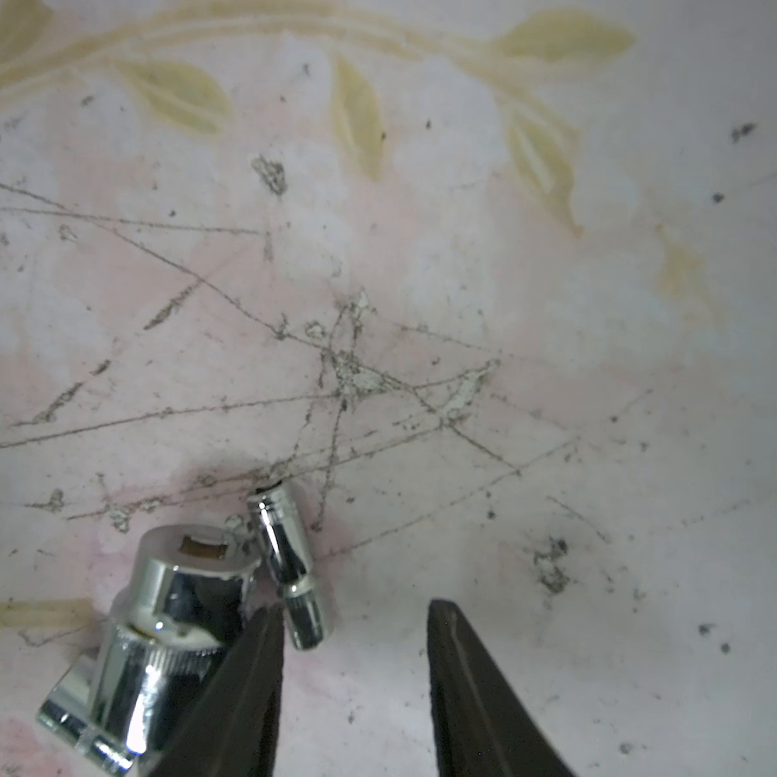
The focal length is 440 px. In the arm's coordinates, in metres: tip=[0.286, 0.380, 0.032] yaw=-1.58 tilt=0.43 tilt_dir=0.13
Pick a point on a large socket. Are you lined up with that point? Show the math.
Large socket: pixel (167, 625)
Spot straight below the gripper: (357, 590)
Offset right in the image ≈ -0.040 m
Offset up in the image ≈ 0.002 m
Image right, in the arm's axes = (cos(yaw), sin(yaw)) = (cos(-1.58), sin(-1.58)) = (-0.009, -1.000)
Image up, in the arm's axes = (-sin(yaw), cos(yaw)) = (1.000, -0.009)
Move = offset right × image right + offset up × image up = -0.040 × (-0.009, -1.000) + 0.002 × (1.000, -0.009) = (0.002, 0.040) m
Goal = tip + move = (0.286, 0.380) + (0.002, 0.040) = (0.288, 0.420) m
Distance to move = √(0.002² + 0.040²) = 0.040 m
Lined up (within 0.02 m)? 0.040 ≥ 0.02, so no
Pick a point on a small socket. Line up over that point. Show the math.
Small socket: pixel (291, 572)
Spot straight below the gripper: (357, 590)
Offset right in the image ≈ -0.016 m
Offset up in the image ≈ 0.007 m
Image right, in the arm's axes = (cos(yaw), sin(yaw)) = (cos(-1.58), sin(-1.58)) = (-0.009, -1.000)
Image up, in the arm's axes = (-sin(yaw), cos(yaw)) = (1.000, -0.009)
Move = offset right × image right + offset up × image up = -0.016 × (-0.009, -1.000) + 0.007 × (1.000, -0.009) = (0.007, 0.016) m
Goal = tip + move = (0.286, 0.380) + (0.007, 0.016) = (0.293, 0.396) m
Distance to move = √(0.007² + 0.016²) = 0.017 m
Lined up before the move (within 0.02 m)? 0.017 < 0.02, so yes
